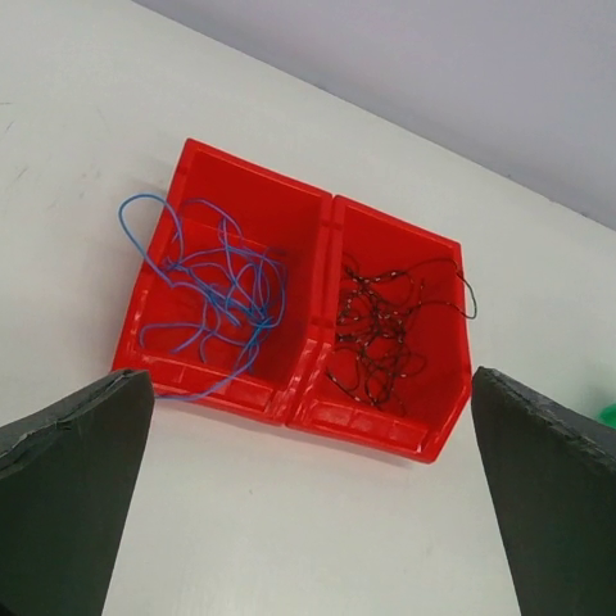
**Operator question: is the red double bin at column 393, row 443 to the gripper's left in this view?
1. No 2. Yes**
1

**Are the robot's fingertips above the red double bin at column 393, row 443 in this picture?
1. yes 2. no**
1

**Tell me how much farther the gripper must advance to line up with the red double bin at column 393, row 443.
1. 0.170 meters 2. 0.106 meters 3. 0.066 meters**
2

